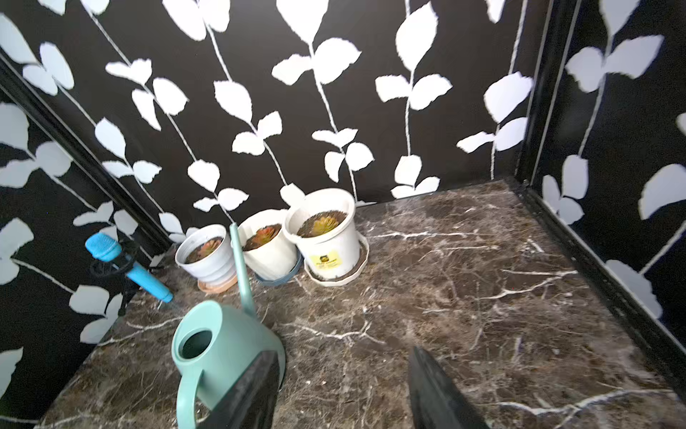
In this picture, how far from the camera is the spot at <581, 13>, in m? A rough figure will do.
Roughly 0.44 m
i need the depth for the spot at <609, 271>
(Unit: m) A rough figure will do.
Roughly 0.47 m
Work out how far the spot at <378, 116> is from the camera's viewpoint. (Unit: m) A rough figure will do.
Roughly 0.61 m
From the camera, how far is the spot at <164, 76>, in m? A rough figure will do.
Roughly 0.58 m
